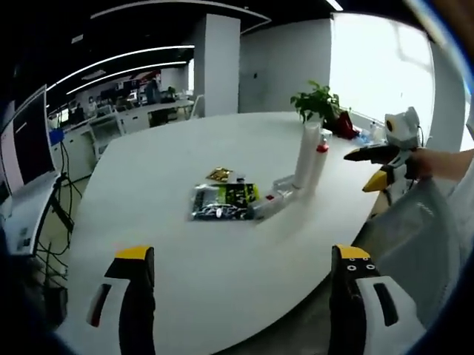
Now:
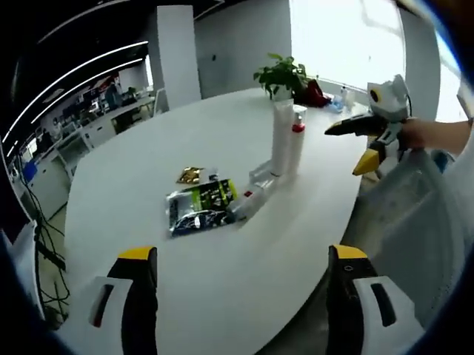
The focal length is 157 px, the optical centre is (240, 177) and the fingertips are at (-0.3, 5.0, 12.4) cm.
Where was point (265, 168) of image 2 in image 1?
[288, 180]
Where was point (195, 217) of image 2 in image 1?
[218, 208]
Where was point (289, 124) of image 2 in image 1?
[314, 144]
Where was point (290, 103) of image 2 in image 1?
[318, 125]
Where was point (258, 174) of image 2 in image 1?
[281, 184]
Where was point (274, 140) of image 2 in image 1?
[299, 156]
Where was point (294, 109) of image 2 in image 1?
[321, 131]
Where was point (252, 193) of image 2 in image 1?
[273, 198]
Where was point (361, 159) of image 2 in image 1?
[371, 178]
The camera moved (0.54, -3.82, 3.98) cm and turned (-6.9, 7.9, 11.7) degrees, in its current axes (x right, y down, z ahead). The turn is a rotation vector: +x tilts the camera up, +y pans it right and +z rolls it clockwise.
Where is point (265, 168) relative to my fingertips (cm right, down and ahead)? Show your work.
Same point in image 1: (288, 180)
Lens distortion: small
Corrected for the turn = (288, 180) rotated by (6.9, -7.9, -11.7) degrees = (263, 154)
Disparity in y = 154 - 168 = -14 px
Pixels from centre = 154 - 177 = -23 px
Depth = (focal length * move down - pixels from centre * move ahead) / disparity = (157 * (-3.82) - (-23) * 3.98) / (-14) = (-599.74 - (-91.54)) / (-14) = -508.2 / (-14) = 36.3 cm
Right of the camera = (x - centre x) * depth / focal length = (265 - 240) * 36.3 / 157 = 5.8 cm
Down from the camera = (y - centre y) * depth / focal length = (168 - 177) * 36.3 / 157 = -2.1 cm
From the fingertips = (right, down, depth) - fingertips = (5.8, -2.1, 36.3) - (-0.3, 5.0, 12.4) = (6.1, -7.1, 23.9) cm
Between the fingers? no
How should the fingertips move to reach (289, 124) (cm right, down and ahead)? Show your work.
Same point in image 1: (314, 144)
Lens distortion: too large to triangulate
Depth ≈ 27.0 cm
Right of the camera ≈ 9.1 cm
Down from the camera ≈ -9.8 cm
From the fingertips = (right, down, depth) - fingertips = (9.1, -9.8, 27.0) - (-0.3, 5.0, 12.4) = (9.4, -14.8, 14.6) cm
Between the fingers? no
